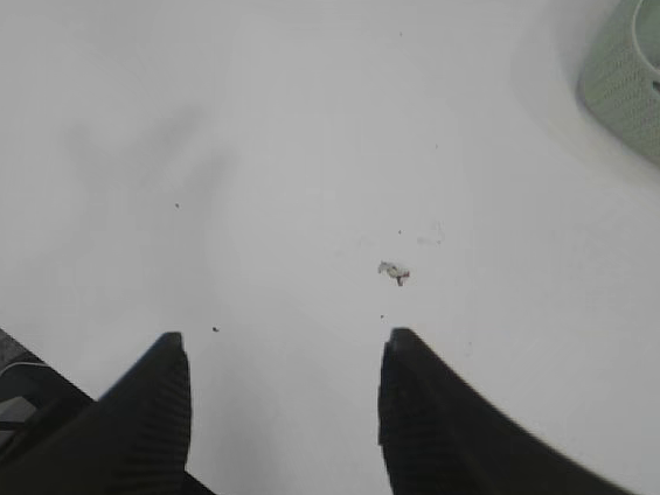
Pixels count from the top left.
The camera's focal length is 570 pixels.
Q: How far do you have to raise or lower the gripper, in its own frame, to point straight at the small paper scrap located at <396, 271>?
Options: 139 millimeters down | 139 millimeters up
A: 139 millimeters down
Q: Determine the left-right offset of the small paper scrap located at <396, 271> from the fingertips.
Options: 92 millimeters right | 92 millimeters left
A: 92 millimeters right
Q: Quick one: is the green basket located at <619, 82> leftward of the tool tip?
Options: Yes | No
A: No
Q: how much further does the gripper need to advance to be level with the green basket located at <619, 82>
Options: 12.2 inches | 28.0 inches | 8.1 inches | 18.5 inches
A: 12.2 inches
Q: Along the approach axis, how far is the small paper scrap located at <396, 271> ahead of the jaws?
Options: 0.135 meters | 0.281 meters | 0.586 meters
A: 0.281 meters
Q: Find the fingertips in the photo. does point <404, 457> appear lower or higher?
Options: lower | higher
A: lower
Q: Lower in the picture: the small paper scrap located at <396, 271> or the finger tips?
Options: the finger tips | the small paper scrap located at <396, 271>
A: the finger tips
